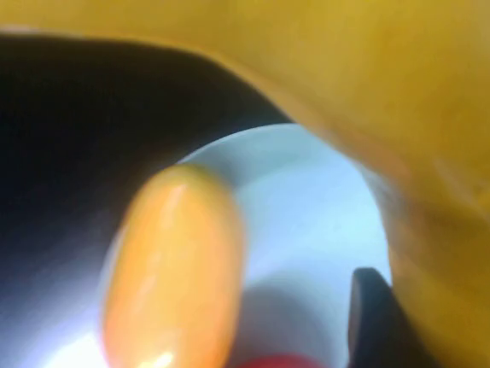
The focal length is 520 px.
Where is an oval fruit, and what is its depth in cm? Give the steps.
Pixel: (170, 282)
Edges: (110, 279), (239, 300)
Apparent span = sqrt((239 - 110)**2 + (300 - 279)**2) = 131 px
Real span ~ 5.7 cm
Depth = focal length * real span / apparent span = 520 * 5.7 / 131 = 22.6 cm
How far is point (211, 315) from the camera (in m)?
0.216
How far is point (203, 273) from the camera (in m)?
0.211
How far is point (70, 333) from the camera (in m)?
0.253
